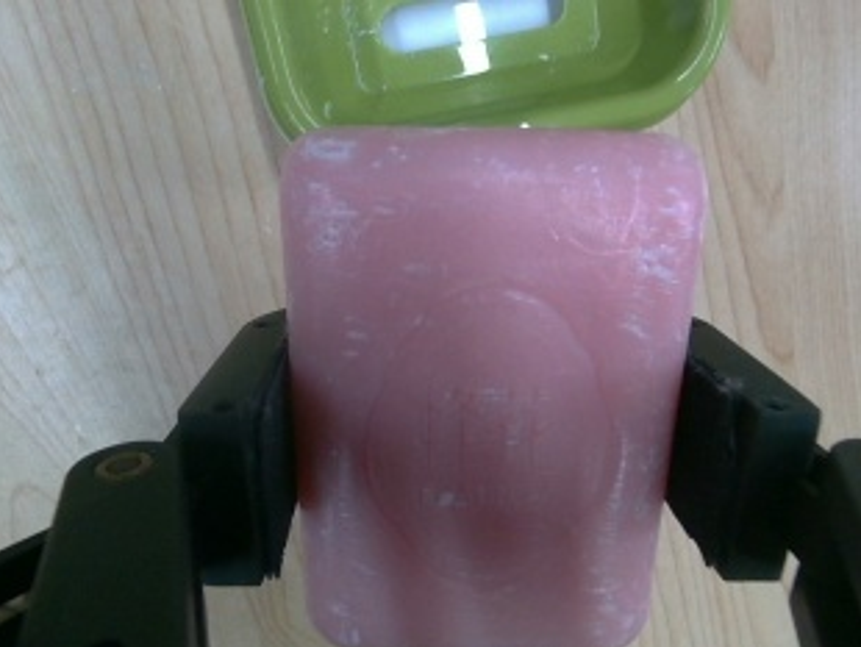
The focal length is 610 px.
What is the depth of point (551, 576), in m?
0.081
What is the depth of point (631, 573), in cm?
8.2
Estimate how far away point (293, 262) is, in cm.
7.2
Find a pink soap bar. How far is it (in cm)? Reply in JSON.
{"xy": [490, 245], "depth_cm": 6.9}
